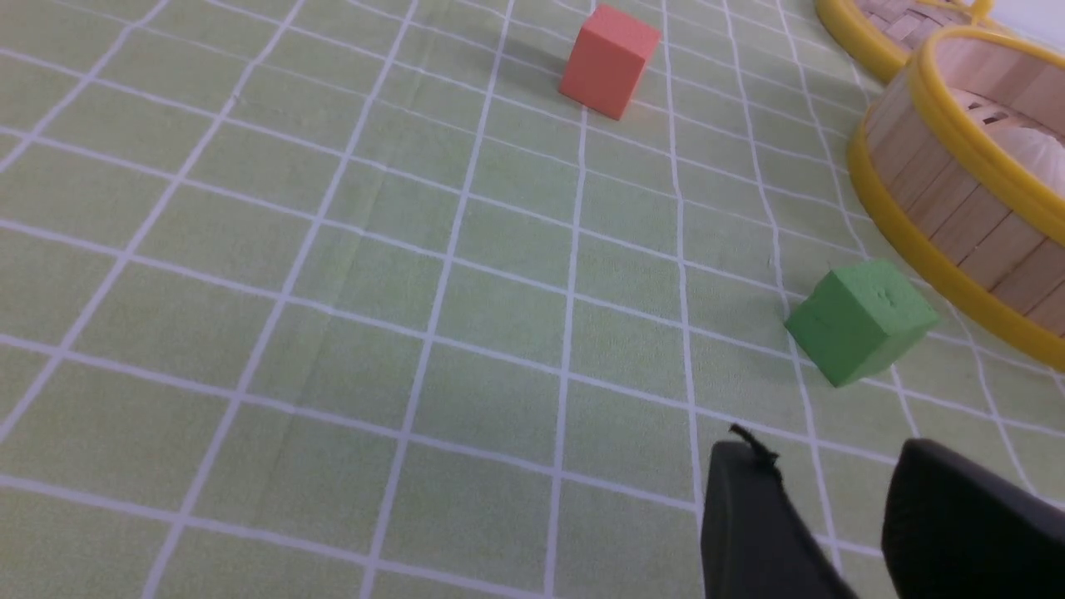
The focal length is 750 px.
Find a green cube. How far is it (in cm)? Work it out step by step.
Location: (863, 319)
Edge pixels: (811, 359), (906, 279)
Size in the image = √((906 − 811)² + (359 − 279)²) = 124 px
Actual size ≈ 4.9 cm
Distance = focal length × actual size ÷ size in the image = 750 × 4.9 ÷ 124 = 29.6 cm
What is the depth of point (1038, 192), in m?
0.33
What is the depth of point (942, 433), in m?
0.30
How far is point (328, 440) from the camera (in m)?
0.21
